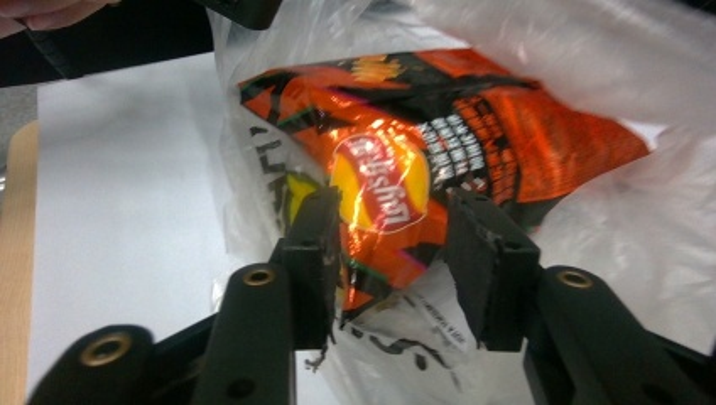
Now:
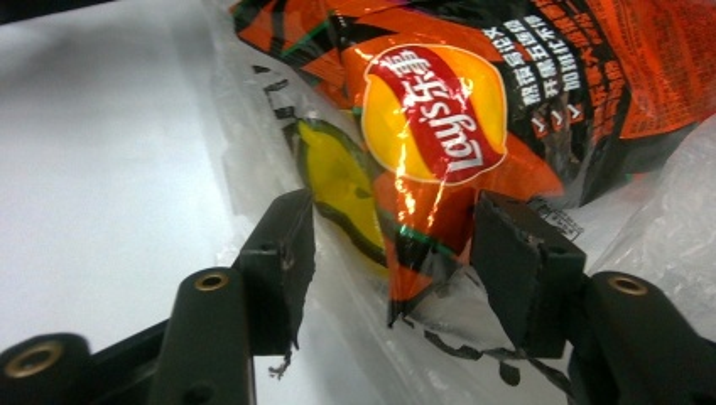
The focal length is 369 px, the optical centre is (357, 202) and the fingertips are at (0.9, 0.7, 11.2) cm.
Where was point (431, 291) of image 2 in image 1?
[372, 305]
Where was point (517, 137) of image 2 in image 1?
[436, 201]
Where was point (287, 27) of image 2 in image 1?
[282, 106]
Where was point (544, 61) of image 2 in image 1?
[457, 149]
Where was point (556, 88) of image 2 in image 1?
[465, 168]
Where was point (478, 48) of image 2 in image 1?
[412, 138]
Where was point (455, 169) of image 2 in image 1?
[389, 222]
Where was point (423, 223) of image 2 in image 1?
[366, 258]
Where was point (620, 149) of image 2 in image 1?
[517, 209]
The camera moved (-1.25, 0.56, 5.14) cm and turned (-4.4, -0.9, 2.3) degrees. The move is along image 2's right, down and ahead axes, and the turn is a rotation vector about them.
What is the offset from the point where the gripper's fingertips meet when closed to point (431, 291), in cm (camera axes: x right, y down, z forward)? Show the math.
Same point in image 1: (372, 305)
Lens distortion: small
Corrected for the turn = (372, 305) rotated by (4.4, 0.9, -2.3) degrees = (381, 274)
Shift in x = 381 − 431 = -50 px
Pixels from centre = 381 − 357 = 24 px
Depth = (focal length × move right − pixels from centre × move ahead) / shift = (369 × (-1.25) − 24 × 5.14) / (-50) = (-461.25 − 123.36) / (-50) = -584.61 / (-50) = 11.7 cm
Right of the camera = (x − centre x) × depth / focal length = (431 − 357) × 11.7 / 369 = 2.3 cm
Down from the camera = (y − centre y) × depth / focal length = (291 − 202) × 11.7 / 369 = 2.8 cm
Offset = (right, down, depth) − fingertips = (2.3, 2.8, 11.7) − (0.9, 0.7, 11.2) = (1.4, 2.1, 0.5) cm
Would closing now pinch that exact spot? no
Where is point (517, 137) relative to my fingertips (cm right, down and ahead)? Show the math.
Same point in image 1: (436, 201)
Lens distortion: small
Corrected for the turn = (436, 201) rotated by (4.4, 0.9, -2.3) degrees = (442, 169)
Shift in x = 442 − 517 = -75 px
Pixels from centre = 442 − 357 = 85 px
Depth = (focal length × move right − pixels from centre × move ahead) / shift = (369 × (-1.25) − 85 × 5.14) / (-75) = (-461.25 − 436.9) / (-75) = -898.15 / (-75) = 12.0 cm
Right of the camera = (x − centre x) × depth / focal length = (517 − 357) × 12.0 / 369 = 5.2 cm
Down from the camera = (y − centre y) × depth / focal length = (137 − 202) × 12.0 / 369 = -2.1 cm
Offset = (right, down, depth) − fingertips = (5.2, -2.1, 12.0) − (0.9, 0.7, 11.2) = (4.3, -2.8, 0.8) cm
Would closing now pinch that exact spot? no
